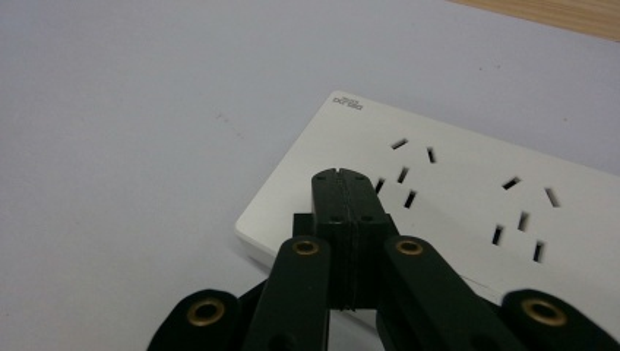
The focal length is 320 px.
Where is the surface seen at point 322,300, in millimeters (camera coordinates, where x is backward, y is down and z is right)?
(-55, 22, 2)

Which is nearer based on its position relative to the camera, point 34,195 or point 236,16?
point 34,195

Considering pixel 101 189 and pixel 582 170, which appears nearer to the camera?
pixel 582 170

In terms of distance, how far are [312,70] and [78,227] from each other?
156 mm

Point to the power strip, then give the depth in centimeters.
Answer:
(468, 212), 11.4 centimeters

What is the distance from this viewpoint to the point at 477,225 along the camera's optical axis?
111 millimetres

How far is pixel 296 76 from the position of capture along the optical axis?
20.3 cm

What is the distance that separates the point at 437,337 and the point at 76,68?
289 mm

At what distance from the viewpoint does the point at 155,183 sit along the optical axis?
16.7 centimetres

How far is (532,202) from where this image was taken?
4.47 inches

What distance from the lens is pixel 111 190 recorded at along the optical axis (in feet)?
0.55

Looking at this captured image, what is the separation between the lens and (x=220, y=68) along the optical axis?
0.710 ft

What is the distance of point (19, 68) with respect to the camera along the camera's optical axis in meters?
0.24

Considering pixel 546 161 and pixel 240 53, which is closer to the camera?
pixel 546 161

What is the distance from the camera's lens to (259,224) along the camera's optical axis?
121 mm

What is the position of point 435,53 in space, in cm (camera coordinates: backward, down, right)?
(-20.2, -7.8, 8.0)

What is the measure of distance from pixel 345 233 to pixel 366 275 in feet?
0.04

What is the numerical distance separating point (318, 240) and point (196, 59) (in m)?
0.20
